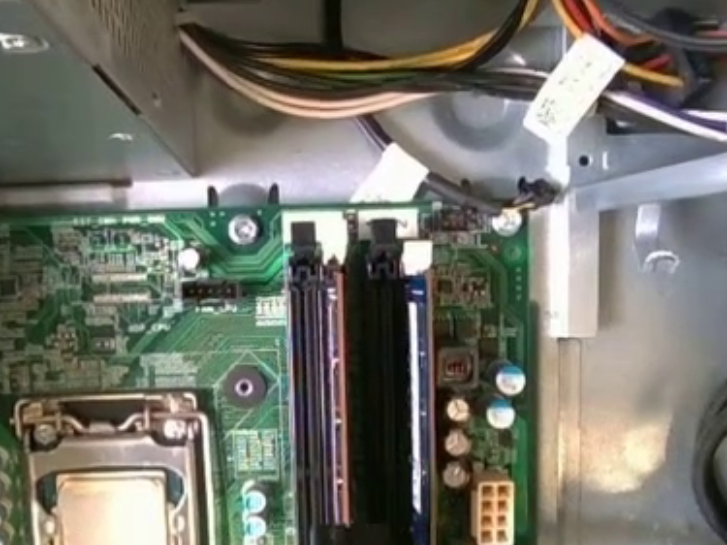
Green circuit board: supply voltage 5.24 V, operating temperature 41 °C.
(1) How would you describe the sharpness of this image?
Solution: The image is somewhat soft and lacks fine detail.
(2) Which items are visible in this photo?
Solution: The photo shows a green circuit board, memory modules, a processor in its socket, capacitors, cables with white labels and a metal case.
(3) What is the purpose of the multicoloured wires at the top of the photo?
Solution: Carrying electrical power
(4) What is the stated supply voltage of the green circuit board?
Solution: 5.24 V
(5) What's the camera depth reading for the bare processor located at (113,520)?
Solution: 7.9 inches.
